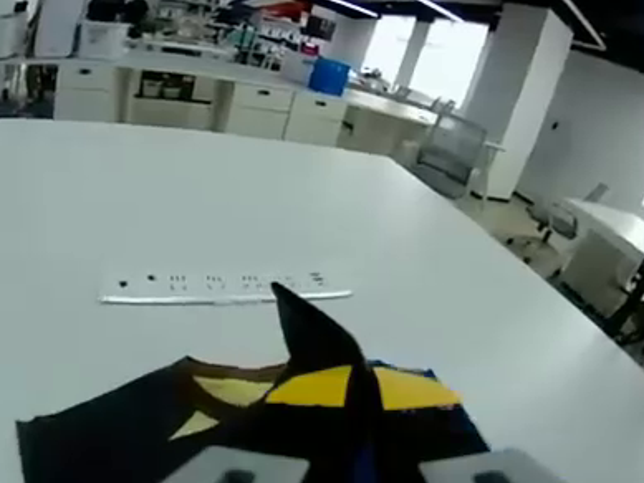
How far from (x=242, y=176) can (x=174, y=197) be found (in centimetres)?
17.1

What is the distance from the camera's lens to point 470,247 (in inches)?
25.66

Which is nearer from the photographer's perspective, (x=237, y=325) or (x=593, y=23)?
(x=237, y=325)

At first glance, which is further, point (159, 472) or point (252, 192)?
point (252, 192)

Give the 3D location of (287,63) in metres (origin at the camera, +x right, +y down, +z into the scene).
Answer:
(-0.318, -1.468, 2.642)

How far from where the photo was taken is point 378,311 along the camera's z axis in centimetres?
41.1

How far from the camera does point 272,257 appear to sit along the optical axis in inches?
17.83

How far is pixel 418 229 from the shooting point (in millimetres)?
660

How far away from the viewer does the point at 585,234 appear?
2.194m

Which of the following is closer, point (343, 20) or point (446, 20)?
point (446, 20)

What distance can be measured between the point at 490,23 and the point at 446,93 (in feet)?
4.684

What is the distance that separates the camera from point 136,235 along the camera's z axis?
0.407m

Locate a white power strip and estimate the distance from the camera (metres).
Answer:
(225, 286), 0.379 metres

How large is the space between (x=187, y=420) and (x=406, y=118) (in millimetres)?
2753

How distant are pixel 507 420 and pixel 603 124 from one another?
4969 mm

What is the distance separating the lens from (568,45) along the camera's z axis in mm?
3249

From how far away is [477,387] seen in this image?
1.082 feet

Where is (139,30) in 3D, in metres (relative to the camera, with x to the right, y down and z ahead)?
(-2.704, -2.922, 3.841)
